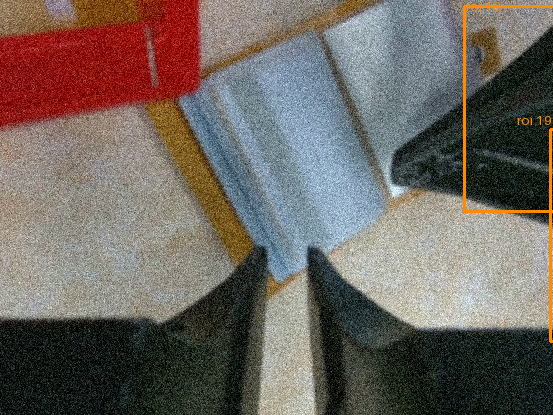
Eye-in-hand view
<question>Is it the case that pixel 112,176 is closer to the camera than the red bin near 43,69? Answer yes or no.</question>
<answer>No</answer>
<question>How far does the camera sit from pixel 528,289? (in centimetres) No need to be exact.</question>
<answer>26 cm</answer>
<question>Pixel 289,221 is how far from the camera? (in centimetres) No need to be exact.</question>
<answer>17 cm</answer>
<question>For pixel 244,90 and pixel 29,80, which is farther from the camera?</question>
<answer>Pixel 244,90</answer>
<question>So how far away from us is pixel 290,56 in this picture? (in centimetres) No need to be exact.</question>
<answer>16 cm</answer>
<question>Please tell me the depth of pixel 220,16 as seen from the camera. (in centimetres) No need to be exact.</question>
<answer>16 cm</answer>
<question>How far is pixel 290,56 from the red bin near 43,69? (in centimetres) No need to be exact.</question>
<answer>9 cm</answer>
